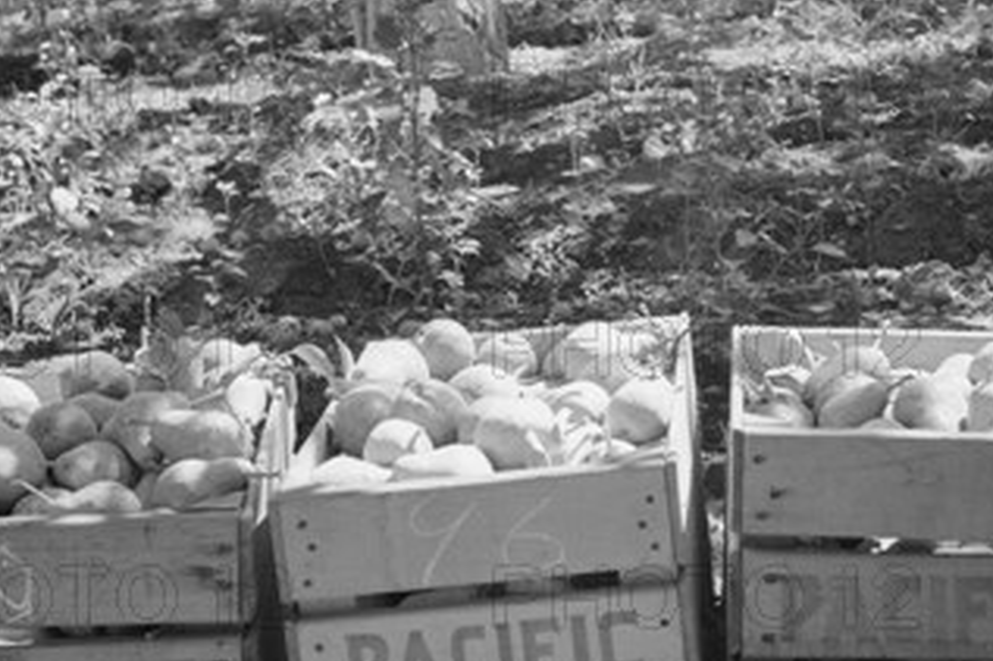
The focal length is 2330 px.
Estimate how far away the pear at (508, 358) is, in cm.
407.4
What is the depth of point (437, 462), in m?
3.424
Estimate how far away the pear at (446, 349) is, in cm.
394.5
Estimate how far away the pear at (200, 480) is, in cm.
342.0
